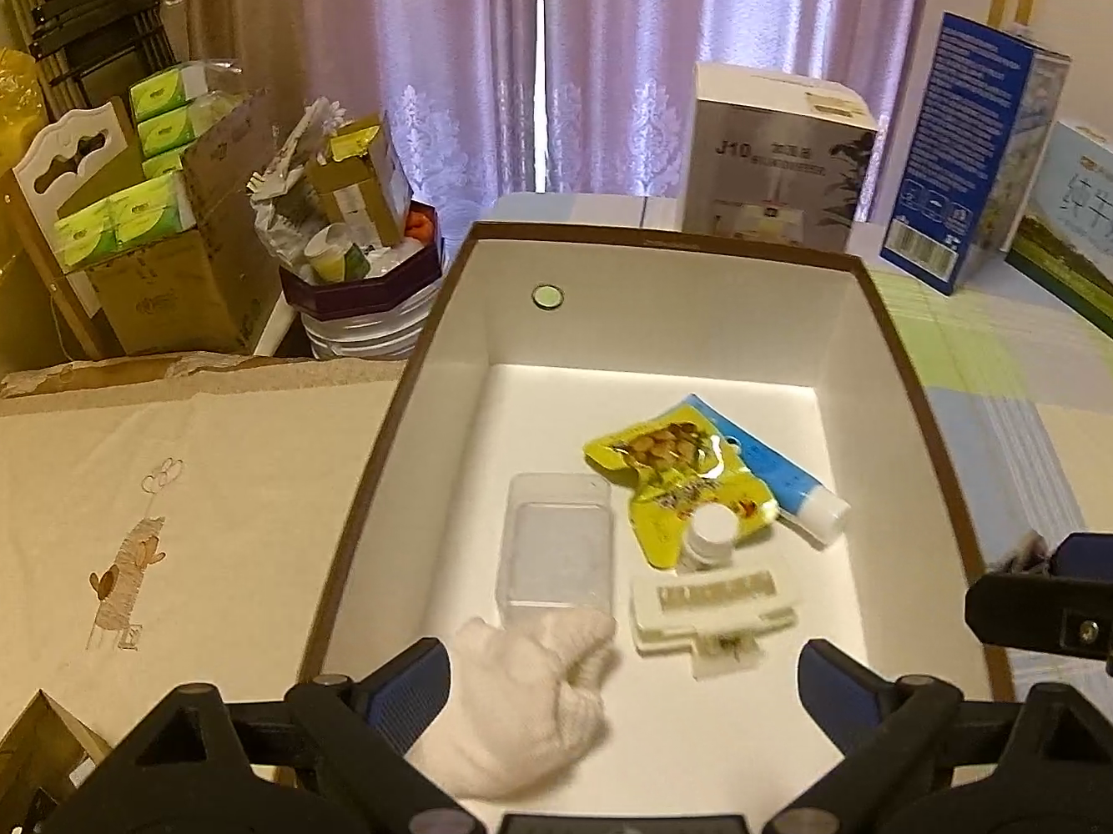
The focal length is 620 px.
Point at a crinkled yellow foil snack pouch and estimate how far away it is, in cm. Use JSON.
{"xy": [676, 454], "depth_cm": 36.9}
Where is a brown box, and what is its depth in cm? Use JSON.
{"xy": [360, 191], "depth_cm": 82.9}
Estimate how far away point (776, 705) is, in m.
0.294
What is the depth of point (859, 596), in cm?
33.1
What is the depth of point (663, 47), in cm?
113.4
